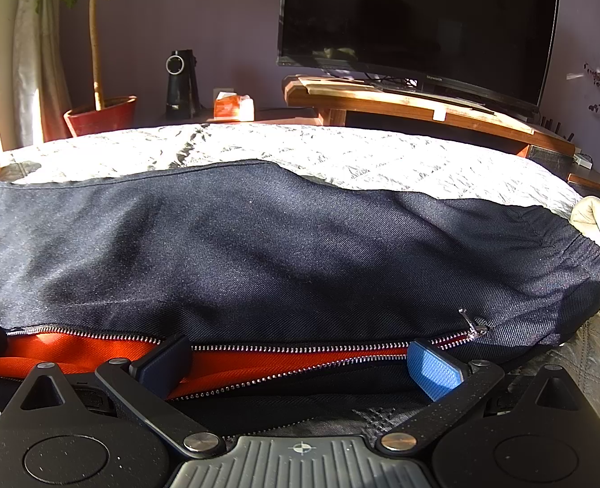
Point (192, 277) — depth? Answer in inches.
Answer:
7.5 inches
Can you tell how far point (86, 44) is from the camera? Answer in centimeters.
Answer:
95.7 centimeters
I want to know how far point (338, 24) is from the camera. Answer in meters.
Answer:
0.877 meters
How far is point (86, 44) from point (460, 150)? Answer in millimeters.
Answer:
1379 millimeters
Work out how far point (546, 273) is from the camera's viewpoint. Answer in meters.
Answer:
0.170 meters
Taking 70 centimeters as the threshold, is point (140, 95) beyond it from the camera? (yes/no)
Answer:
Yes
